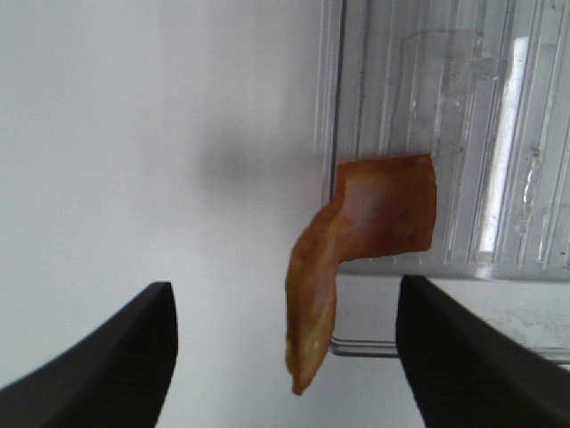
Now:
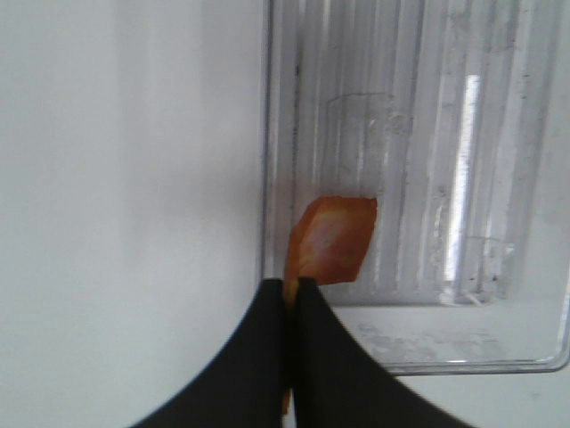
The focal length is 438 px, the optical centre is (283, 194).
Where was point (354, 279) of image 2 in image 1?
[426, 248]
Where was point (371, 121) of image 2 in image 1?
[454, 64]
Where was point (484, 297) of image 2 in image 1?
out of view
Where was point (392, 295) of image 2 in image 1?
[466, 268]
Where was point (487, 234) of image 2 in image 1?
out of view
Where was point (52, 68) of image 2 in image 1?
out of view
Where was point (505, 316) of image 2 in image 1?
out of view
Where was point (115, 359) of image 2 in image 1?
hidden
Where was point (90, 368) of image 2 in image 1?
hidden
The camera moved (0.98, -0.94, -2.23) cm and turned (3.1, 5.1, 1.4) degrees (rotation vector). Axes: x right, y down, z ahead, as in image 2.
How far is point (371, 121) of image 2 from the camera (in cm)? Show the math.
Match in image 1: (454, 64)
Lens distortion: small
Without the rotation = (454, 64) rotated by (-3.1, -5.1, -1.4) degrees = (406, 89)
Disparity in x = 406 - 371 = 35 px
Pixels from centre = 406 - 283 = 123 px
Depth = (focal length × move right - pixels from centre × move ahead) / disparity = (438 × 0.98 - 123 × (-2.23)) / 35 = (429.24 - (-274.29)) / 35 = 703.53 / 35 = 20.1 cm
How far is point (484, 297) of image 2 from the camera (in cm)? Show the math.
Match in image 1: out of view, so can't triangulate
Depth by eye ≈ 23.2 cm
